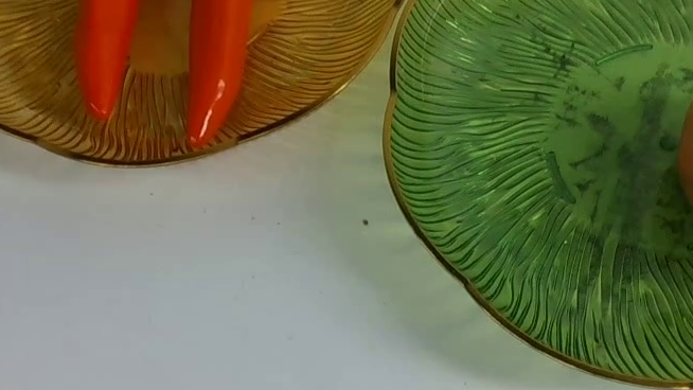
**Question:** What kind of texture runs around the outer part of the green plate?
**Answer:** Wavy raised ridges

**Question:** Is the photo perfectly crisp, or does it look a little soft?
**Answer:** The photo looks a little soft rather than perfectly crisp.

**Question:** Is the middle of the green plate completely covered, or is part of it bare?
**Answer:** Part of the middle of the green plate is bare.

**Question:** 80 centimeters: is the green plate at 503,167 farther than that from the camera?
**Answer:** No

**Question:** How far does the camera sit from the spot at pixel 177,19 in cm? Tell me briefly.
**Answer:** 50.5 centimeters or so.

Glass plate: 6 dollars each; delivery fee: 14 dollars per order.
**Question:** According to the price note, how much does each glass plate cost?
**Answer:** 6 dollars

